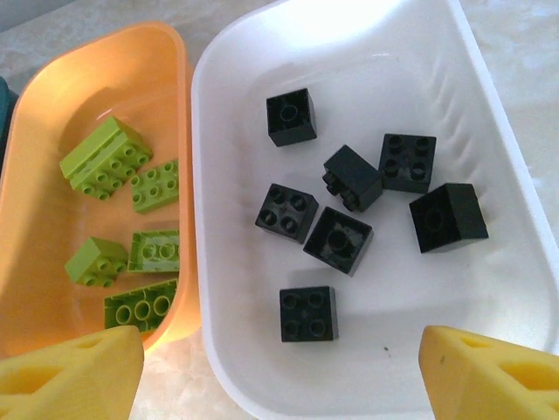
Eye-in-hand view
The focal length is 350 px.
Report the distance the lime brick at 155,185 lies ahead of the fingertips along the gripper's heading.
18.9cm
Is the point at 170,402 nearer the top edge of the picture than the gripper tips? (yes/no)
no
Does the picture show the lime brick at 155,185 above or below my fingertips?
above
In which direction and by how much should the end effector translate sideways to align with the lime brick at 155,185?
9.9cm to the left
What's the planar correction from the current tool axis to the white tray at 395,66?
8.5cm to the right / 6.1cm up
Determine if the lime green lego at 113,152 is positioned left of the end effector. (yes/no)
yes
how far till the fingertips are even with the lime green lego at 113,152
20.1cm
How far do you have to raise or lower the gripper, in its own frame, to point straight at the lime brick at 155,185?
2.7cm down
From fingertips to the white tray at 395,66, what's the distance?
22.7cm
